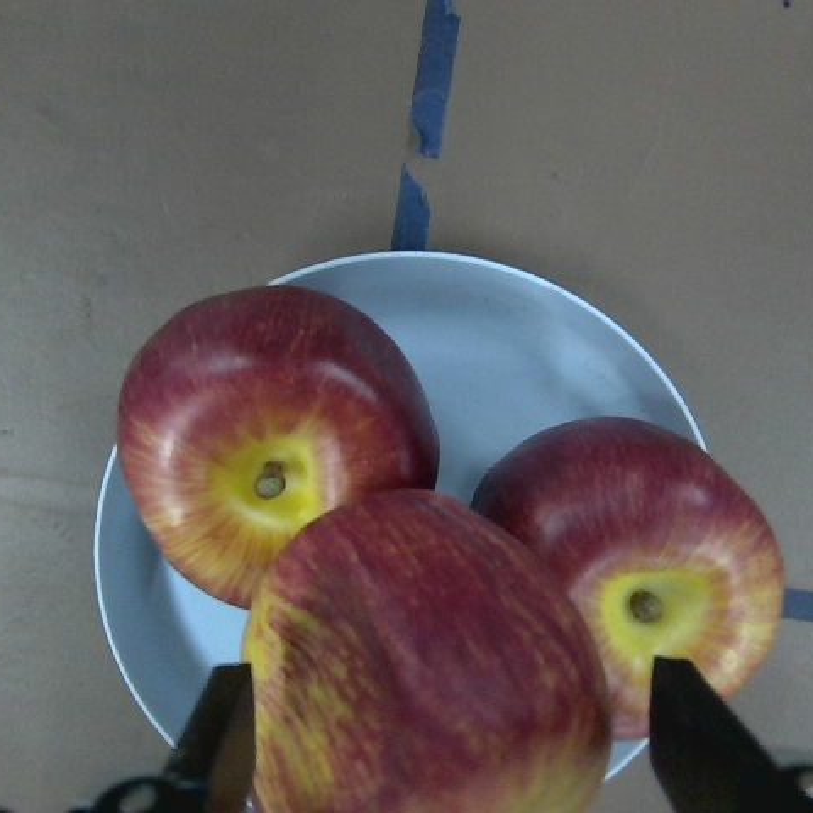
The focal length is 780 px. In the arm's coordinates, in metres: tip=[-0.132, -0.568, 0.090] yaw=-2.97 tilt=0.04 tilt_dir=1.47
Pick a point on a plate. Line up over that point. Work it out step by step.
Plate: pixel (524, 358)
Going straight down, the gripper lands at: (451, 695)
Error right in the image ≈ 0.026 m
Error up in the image ≈ 0.063 m
Image right, in the arm's axes = (cos(yaw), sin(yaw)) = (cos(-2.97), sin(-2.97)) = (-0.985, -0.171)
Image up, in the arm's axes = (-sin(yaw), cos(yaw)) = (0.171, -0.985)
Move = error right · image right + error up · image up = 0.026 · (-0.985, -0.171) + 0.063 · (0.171, -0.985) = (-0.015, -0.067) m
Goal = tip + move = (-0.132, -0.568) + (-0.015, -0.067) = (-0.147, -0.635) m
Length of the move = √((-0.015)² + (-0.067)²) = 0.069 m
Lined up already (within 0.02 m)? 0.069 ≥ 0.02, so no
